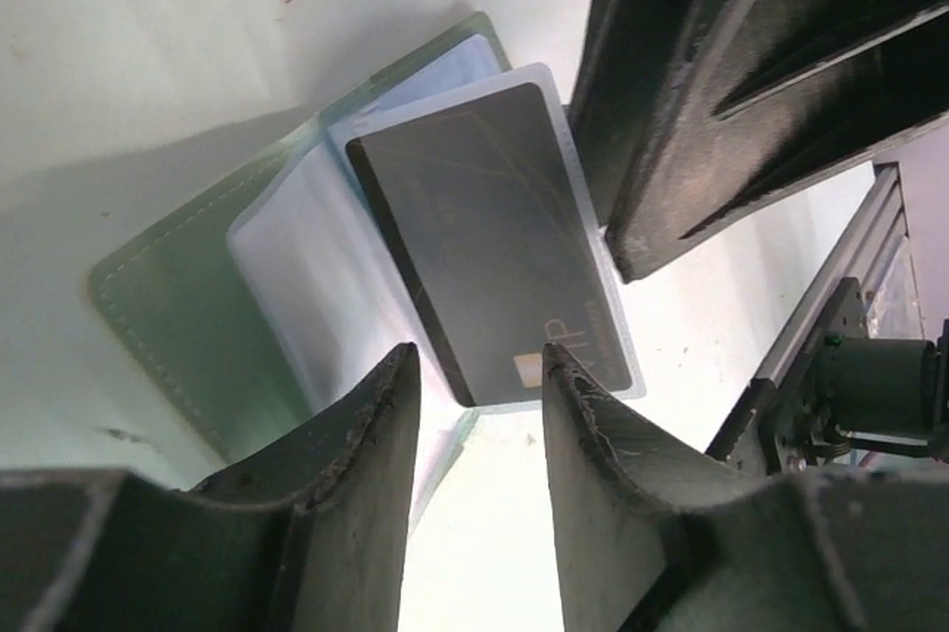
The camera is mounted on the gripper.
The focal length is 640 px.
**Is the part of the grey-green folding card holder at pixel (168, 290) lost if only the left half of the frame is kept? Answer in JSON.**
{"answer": "no"}

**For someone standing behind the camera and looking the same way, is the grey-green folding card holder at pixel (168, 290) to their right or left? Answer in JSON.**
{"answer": "left"}

